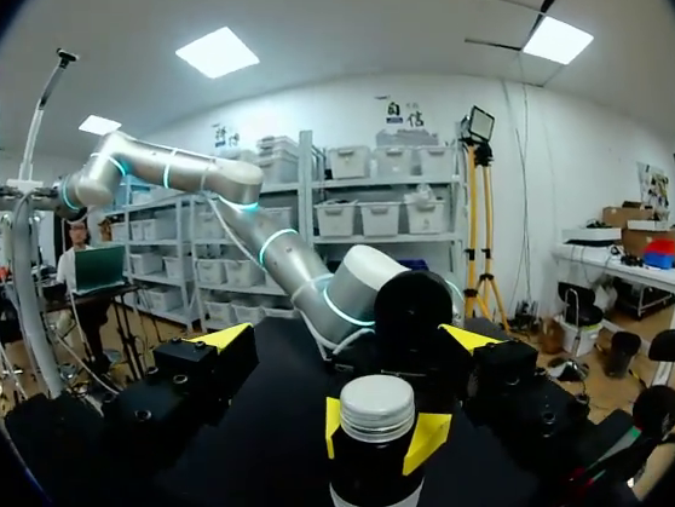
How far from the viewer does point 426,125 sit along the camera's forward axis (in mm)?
2063

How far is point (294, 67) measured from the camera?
196.2 centimetres

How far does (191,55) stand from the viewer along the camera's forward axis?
1.417 metres

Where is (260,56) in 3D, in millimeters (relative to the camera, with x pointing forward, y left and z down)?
(1734, 728, -1777)

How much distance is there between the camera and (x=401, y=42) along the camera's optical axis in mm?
1569

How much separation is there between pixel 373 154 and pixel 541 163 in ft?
5.759

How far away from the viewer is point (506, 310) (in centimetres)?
204.5

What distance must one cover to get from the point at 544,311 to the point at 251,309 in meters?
2.883

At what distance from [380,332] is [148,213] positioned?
130.76 inches

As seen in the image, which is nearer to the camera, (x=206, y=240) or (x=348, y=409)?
(x=348, y=409)

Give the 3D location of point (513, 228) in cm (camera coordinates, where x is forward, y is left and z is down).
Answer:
(195.4, -163.0, -21.9)

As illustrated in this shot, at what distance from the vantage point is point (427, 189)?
1545 millimetres

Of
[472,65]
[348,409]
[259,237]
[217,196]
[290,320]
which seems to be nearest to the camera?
[348,409]

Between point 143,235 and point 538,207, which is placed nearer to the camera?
point 538,207

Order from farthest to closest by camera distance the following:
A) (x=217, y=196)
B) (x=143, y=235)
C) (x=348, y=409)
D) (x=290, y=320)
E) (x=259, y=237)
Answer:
(x=143, y=235) → (x=290, y=320) → (x=217, y=196) → (x=259, y=237) → (x=348, y=409)

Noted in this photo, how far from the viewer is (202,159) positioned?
1.682 feet

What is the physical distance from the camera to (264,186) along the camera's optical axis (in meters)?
1.896

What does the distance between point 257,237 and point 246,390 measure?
11.66 inches

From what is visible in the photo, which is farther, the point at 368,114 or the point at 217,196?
the point at 368,114

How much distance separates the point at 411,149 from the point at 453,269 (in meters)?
1.071

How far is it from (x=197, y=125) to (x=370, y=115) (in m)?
2.207

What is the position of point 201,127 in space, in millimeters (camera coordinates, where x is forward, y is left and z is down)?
(2624, 1754, -1567)

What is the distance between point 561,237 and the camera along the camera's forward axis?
1.827 metres
